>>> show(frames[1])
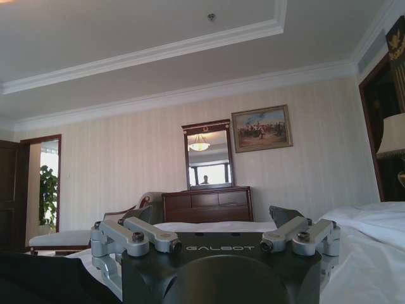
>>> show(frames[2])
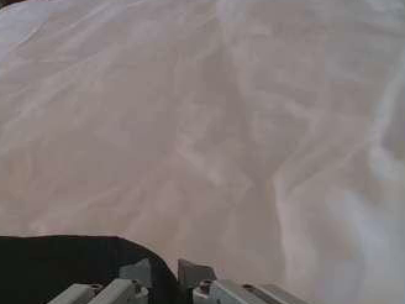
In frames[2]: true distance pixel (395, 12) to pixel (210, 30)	0.24 m.
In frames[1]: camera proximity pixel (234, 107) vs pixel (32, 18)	Pixel (32, 18).
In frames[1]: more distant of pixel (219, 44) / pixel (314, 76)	Pixel (314, 76).
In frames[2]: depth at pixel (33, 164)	0.46 m.
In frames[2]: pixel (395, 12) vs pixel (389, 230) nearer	Pixel (389, 230).
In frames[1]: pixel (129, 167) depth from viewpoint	3.87 m.
